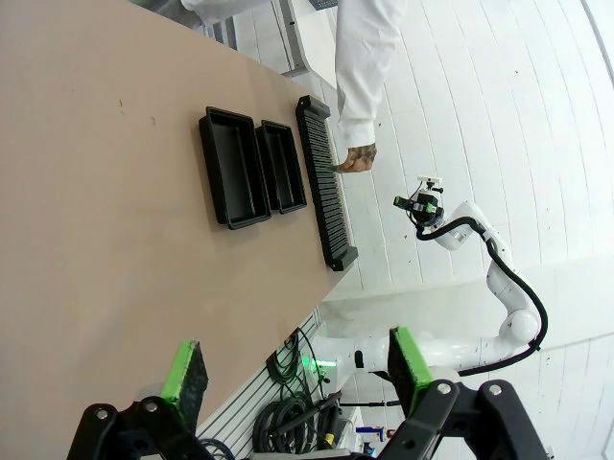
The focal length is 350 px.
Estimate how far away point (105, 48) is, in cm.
32.9
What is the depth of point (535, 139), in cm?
161.4
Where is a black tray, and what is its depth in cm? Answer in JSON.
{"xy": [226, 131], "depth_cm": 56.9}
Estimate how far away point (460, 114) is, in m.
1.76
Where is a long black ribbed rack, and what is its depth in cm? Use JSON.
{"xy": [312, 112], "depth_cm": 90.9}
